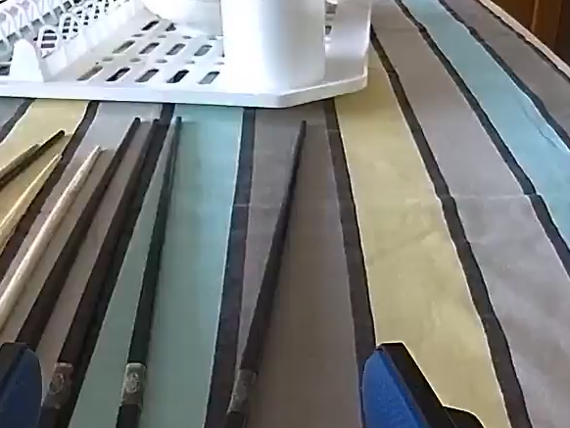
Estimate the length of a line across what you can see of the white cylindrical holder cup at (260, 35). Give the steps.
True size ≈ 6.4 cm
Opposite edges: (222, 35), (323, 35)
Size in pixels = 323 - 222 = 101 px
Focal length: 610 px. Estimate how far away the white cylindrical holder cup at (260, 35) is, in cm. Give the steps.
Distance from the camera = focal length · true size / size in pixels = 610 · 6.4 / 101 = 38.7 cm
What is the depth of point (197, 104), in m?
0.389
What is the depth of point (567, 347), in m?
0.198
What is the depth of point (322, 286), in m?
0.239
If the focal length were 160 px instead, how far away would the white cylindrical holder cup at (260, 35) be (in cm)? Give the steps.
Distance from the camera = focal length · true size / size in pixels = 160 · 6.4 / 101 = 10.1 cm
